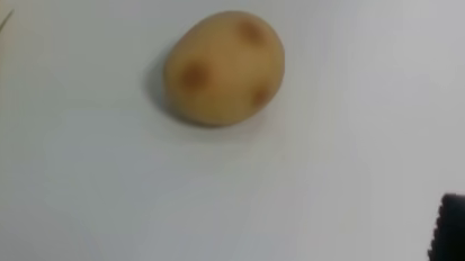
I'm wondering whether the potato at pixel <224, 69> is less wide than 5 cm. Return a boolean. False
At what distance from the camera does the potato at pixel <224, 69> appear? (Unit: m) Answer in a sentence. The potato at pixel <224, 69> lies at roughly 0.384 m from the camera.
